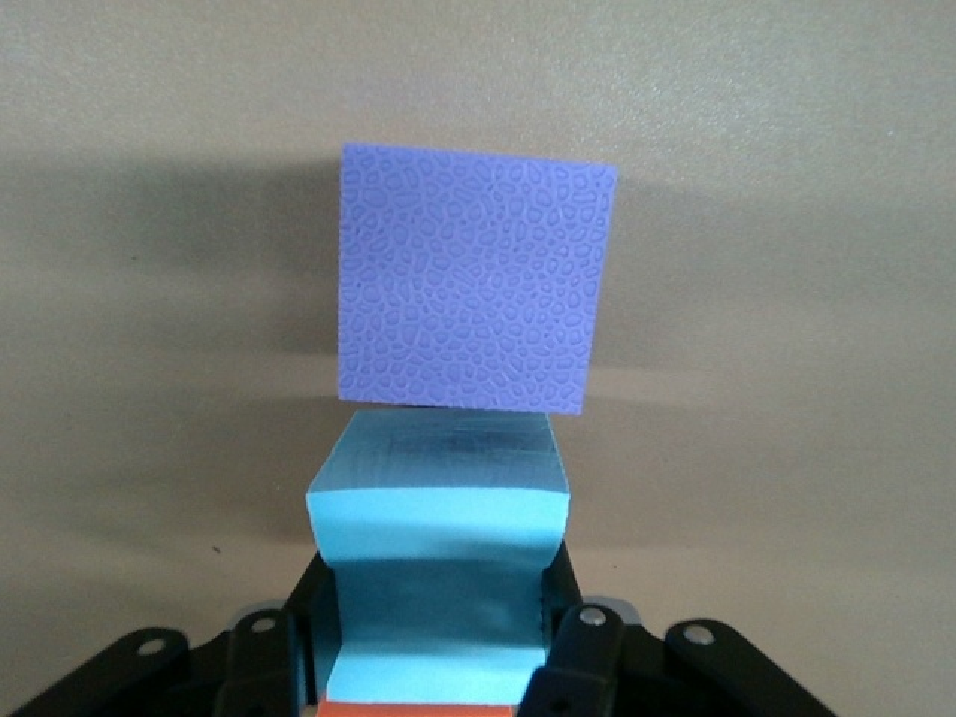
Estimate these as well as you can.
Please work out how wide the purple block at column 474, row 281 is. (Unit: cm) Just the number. 5.8
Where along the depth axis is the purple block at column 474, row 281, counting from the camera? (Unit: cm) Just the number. 13.1
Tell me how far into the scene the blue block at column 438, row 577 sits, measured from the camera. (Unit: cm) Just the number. 13.3
